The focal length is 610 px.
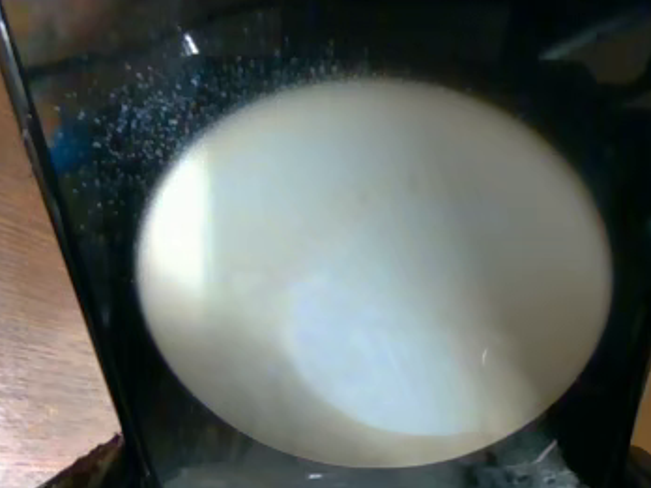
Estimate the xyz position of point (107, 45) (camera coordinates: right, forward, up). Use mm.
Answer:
(-23, 68, 21)

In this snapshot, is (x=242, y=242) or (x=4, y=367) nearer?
(x=242, y=242)

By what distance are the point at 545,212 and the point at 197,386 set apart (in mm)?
51

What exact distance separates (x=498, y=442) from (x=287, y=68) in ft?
0.19

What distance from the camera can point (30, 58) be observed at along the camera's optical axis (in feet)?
0.23

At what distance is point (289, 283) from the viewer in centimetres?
7.7

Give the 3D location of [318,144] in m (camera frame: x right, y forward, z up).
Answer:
(-0.001, 0.071, 0.011)

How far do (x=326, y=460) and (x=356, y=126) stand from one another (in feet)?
0.16

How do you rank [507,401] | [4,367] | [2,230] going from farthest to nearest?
1. [4,367]
2. [2,230]
3. [507,401]

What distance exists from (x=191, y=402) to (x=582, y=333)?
0.05 meters

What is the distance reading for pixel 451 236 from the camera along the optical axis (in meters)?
0.07

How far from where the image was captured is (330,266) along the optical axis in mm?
77

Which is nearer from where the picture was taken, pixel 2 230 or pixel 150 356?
pixel 150 356

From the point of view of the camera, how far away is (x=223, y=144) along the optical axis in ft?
0.23

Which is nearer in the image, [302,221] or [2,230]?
[302,221]

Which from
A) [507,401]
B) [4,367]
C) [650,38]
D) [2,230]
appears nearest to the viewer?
[650,38]

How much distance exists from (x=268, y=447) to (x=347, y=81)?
0.171ft

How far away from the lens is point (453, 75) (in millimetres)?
65

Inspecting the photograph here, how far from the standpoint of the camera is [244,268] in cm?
7.7

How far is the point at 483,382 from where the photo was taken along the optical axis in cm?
8.0

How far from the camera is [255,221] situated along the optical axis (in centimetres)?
7.5

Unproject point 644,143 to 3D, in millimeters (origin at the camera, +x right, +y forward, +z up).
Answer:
(36, 65, 11)

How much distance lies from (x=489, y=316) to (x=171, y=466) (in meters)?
0.05
